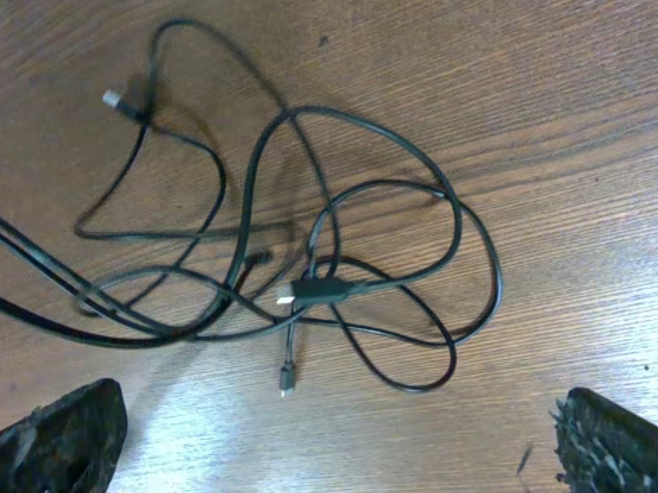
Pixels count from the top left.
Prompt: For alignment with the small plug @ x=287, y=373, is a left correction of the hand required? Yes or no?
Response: Yes.

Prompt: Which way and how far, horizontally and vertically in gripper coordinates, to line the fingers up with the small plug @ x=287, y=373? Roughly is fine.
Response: The gripper should go 0.04 m left and 0.13 m down.

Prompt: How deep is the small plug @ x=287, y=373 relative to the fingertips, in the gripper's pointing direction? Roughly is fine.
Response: 0.16 m or so.

